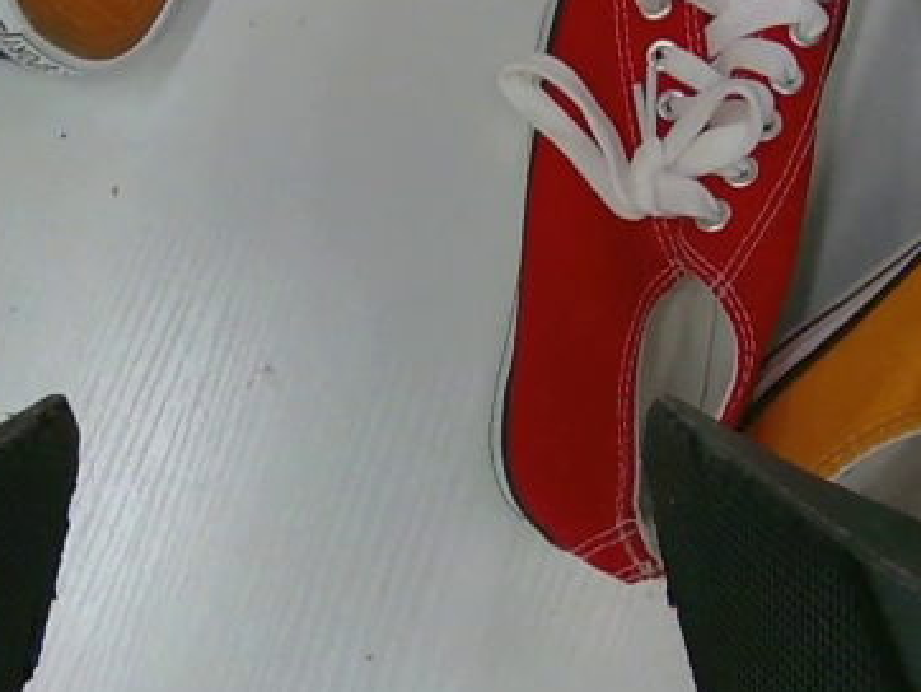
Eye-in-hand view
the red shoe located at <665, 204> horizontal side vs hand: right
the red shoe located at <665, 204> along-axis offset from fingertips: 4.5 in
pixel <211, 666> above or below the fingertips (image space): below
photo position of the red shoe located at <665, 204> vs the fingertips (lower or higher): higher
